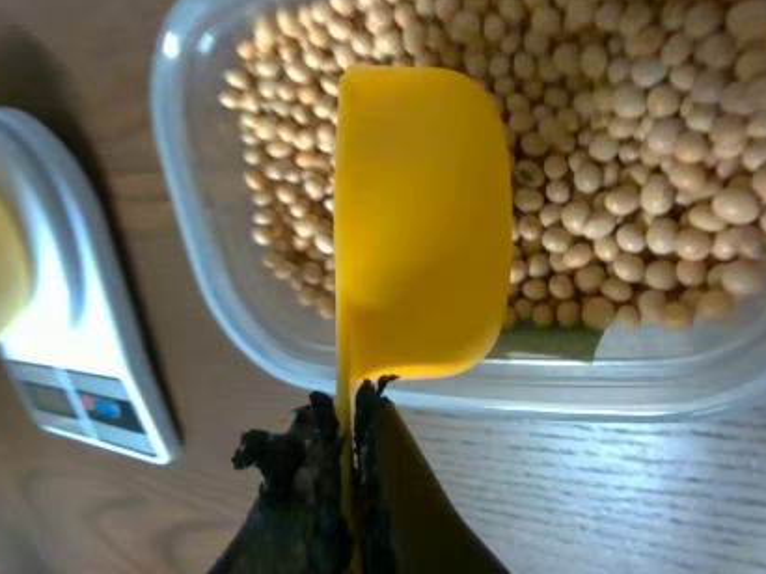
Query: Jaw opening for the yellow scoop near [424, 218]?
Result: About 3.3 cm.
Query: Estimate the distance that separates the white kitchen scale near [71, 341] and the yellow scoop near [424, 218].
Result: About 30.6 cm.
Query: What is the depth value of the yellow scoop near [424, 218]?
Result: About 10.8 cm.
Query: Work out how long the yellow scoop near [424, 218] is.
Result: About 5.8 cm.
